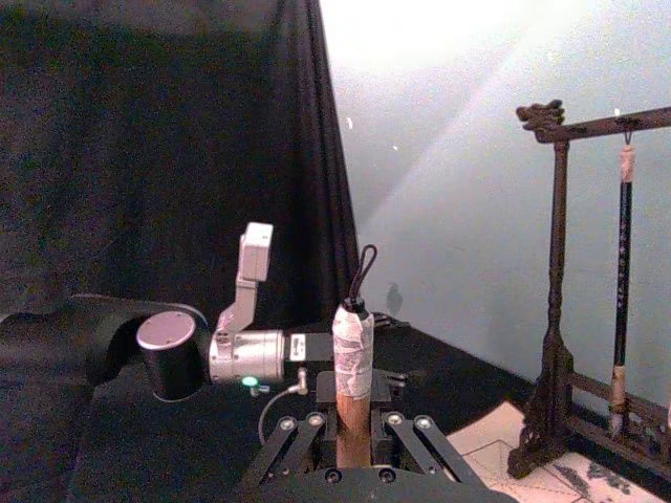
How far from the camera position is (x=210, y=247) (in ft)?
3.093

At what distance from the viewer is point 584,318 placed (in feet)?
1.701

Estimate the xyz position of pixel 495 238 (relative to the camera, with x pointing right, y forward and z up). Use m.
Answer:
(0.250, 0.635, 0.021)

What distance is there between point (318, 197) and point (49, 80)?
60.2 cm

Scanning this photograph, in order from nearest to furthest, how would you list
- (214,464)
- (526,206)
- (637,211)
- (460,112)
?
(637,211) < (214,464) < (526,206) < (460,112)

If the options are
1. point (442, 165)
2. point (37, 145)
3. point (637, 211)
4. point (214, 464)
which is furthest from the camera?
point (37, 145)

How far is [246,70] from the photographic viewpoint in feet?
3.155

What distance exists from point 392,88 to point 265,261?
1.908ft

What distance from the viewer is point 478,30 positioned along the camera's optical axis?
600 millimetres

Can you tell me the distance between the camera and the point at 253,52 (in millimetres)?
966

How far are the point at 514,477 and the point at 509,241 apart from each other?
322mm

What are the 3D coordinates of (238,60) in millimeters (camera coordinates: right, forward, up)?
(-219, 953, 445)

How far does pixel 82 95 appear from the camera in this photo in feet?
2.704

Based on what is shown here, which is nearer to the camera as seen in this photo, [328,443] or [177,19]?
[328,443]

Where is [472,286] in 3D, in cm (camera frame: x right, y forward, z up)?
(23.5, 69.7, -5.9)

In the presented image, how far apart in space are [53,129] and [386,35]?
679 mm

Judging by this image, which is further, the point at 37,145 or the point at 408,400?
the point at 37,145

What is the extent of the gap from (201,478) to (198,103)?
762 mm

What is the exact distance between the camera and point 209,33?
92.4cm

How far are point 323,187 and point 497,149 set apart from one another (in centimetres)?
50.2

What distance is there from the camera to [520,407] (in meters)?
0.542

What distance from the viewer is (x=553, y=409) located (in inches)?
16.38

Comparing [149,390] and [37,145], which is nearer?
[149,390]
